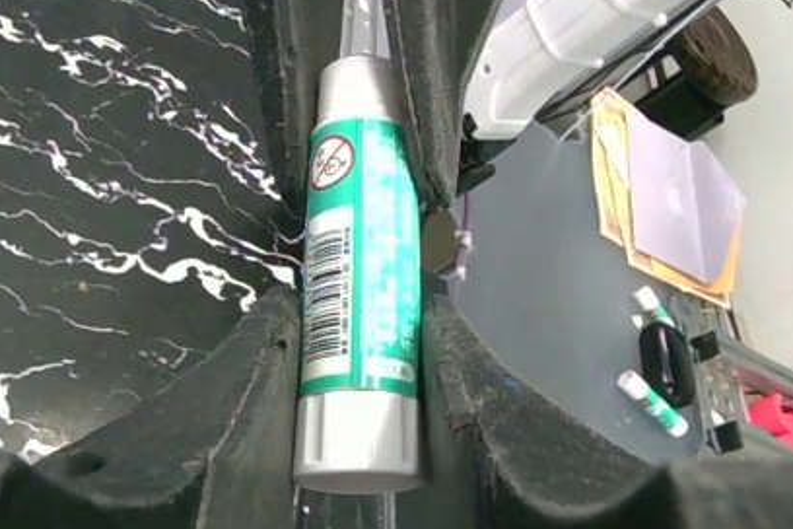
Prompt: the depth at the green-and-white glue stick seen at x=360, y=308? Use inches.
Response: That's 5.0 inches.

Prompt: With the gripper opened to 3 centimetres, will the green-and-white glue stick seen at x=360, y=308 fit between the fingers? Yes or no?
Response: yes

